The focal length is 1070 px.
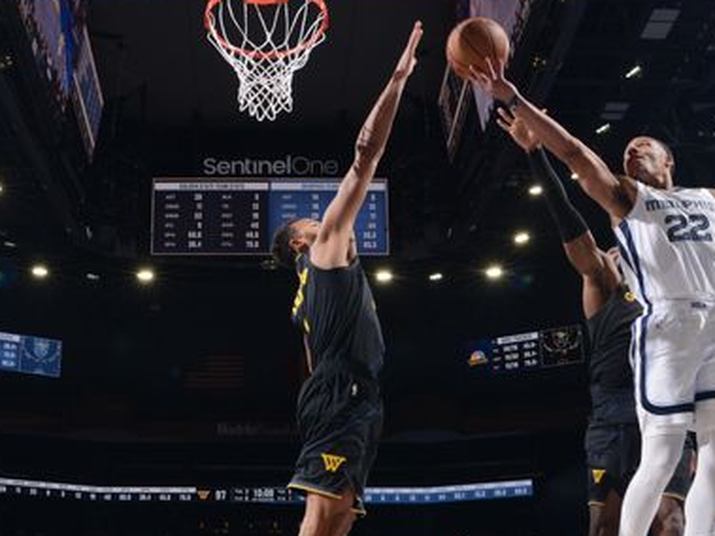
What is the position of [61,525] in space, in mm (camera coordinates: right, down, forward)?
(-8745, 7603, 30555)

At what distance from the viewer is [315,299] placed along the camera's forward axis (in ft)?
16.0

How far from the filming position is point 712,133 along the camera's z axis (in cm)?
1763

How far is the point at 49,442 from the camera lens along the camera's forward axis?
29506 mm

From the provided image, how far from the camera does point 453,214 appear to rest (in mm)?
21016

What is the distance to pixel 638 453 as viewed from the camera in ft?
19.7

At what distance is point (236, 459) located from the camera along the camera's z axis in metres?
30.3

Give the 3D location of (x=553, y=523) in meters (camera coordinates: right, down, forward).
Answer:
(5.56, 7.29, 30.66)

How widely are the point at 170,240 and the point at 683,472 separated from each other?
12.1m

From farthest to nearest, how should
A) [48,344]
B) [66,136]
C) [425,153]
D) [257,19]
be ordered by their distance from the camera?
1. [48,344]
2. [425,153]
3. [66,136]
4. [257,19]

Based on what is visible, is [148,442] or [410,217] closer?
[410,217]

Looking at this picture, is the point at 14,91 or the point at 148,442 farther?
the point at 148,442

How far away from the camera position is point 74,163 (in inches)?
739

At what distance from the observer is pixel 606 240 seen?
2309cm

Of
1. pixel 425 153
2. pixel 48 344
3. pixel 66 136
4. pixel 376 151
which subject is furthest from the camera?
pixel 48 344

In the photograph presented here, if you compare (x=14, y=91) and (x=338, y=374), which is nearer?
(x=338, y=374)

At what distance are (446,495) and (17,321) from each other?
12.7 meters

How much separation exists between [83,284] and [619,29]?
15.8 meters

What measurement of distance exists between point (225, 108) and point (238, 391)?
34.6 ft

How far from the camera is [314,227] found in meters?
5.13

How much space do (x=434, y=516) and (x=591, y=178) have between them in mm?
28300

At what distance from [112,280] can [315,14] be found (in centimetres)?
1342

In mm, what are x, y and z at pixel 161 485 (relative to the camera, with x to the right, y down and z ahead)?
(-5587, 6205, 29780)
